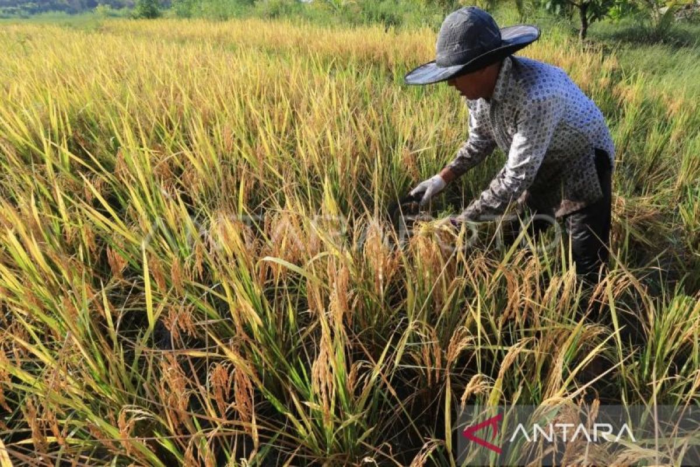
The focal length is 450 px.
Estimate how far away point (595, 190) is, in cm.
152.9
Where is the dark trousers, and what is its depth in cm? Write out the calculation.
Position in the image: (583, 227)
Edge pixels: (576, 272), (606, 153)
Size in the image = √((606 − 576)² + (272 − 153)²) = 123 px
Actual size ≈ 43.5 cm
Distance from the camera = focal length × actual size ÷ size in the image = 450 × 43.5 ÷ 123 = 159.1 cm
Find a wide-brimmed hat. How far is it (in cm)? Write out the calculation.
Position in the image: (471, 45)
Edge pixels: (403, 77), (535, 25)
Size in the image = √((535 − 403)² + (77 − 25)²) = 142 px
Actual size ≈ 40.2 cm
Distance from the camera = focal length × actual size ÷ size in the image = 450 × 40.2 ÷ 142 = 127.4 cm
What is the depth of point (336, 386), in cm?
102.1
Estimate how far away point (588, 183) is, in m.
1.530
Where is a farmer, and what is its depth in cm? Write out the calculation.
Position in the image: (525, 134)
Edge pixels: (449, 14), (605, 273)
Size in the image = √((605 − 449)² + (273 − 14)²) = 302 px
Actual size ≈ 96.1 cm
Distance from the camera = focal length × actual size ÷ size in the image = 450 × 96.1 ÷ 302 = 143.2 cm
